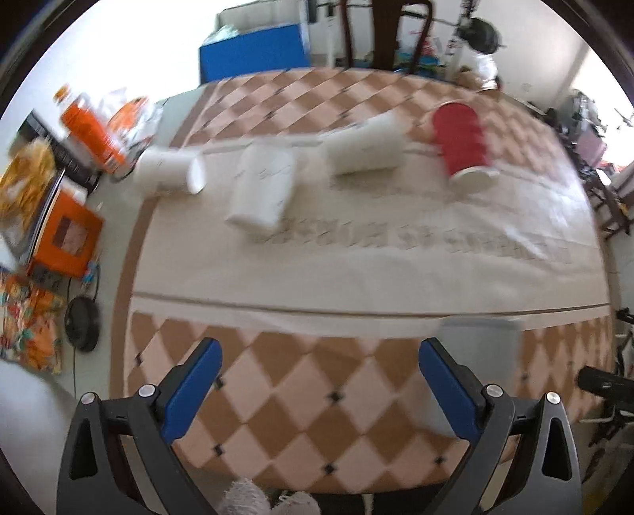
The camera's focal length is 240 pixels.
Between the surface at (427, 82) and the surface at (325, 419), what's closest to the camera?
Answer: Between the surface at (325, 419) and the surface at (427, 82), the nearer to the camera turns out to be the surface at (325, 419).
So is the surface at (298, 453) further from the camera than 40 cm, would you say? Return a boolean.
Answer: false
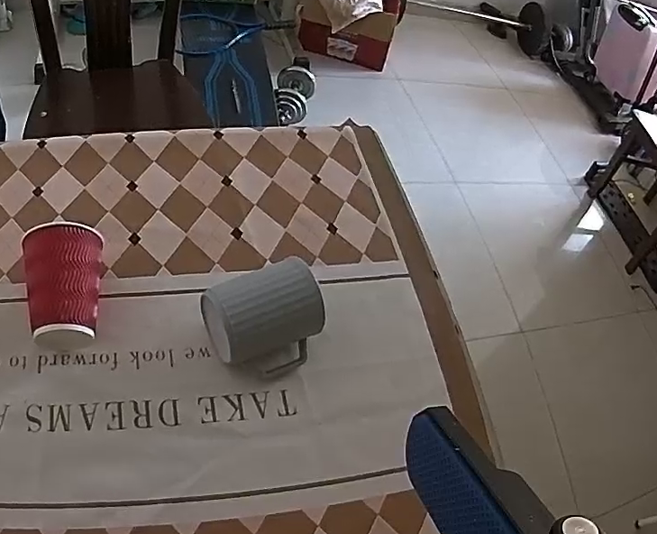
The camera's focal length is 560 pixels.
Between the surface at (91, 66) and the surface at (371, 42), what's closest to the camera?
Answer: Between the surface at (371, 42) and the surface at (91, 66), the nearer to the camera turns out to be the surface at (91, 66).
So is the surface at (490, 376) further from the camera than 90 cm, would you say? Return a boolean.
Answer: true
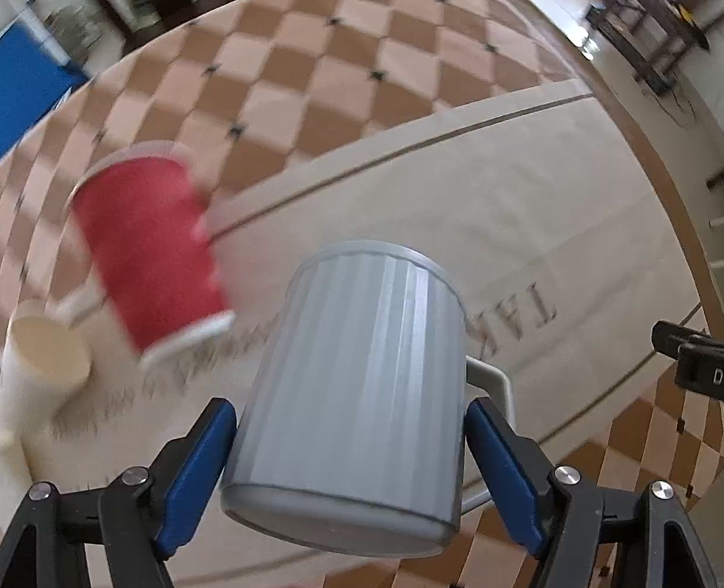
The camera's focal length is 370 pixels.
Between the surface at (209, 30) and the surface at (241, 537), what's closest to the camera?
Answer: Between the surface at (241, 537) and the surface at (209, 30), the nearer to the camera turns out to be the surface at (241, 537).
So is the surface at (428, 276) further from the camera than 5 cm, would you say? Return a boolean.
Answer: true
